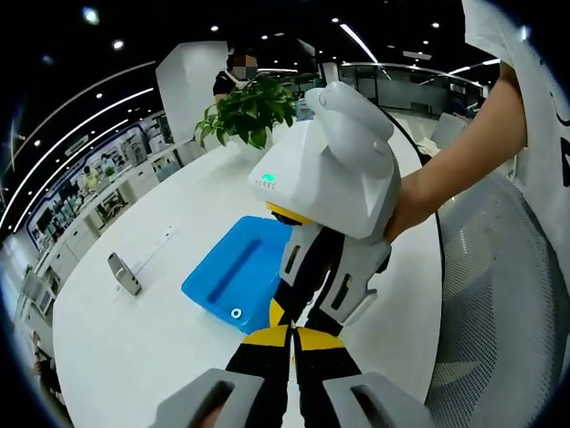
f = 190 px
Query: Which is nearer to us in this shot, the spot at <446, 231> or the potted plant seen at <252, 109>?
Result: the spot at <446, 231>
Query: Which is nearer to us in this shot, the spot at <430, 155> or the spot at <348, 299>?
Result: the spot at <348, 299>
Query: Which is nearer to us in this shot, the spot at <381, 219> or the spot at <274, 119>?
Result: the spot at <381, 219>
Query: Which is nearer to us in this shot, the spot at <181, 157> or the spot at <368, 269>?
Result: the spot at <368, 269>
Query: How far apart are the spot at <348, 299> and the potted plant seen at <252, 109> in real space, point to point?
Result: approx. 59.1 centimeters
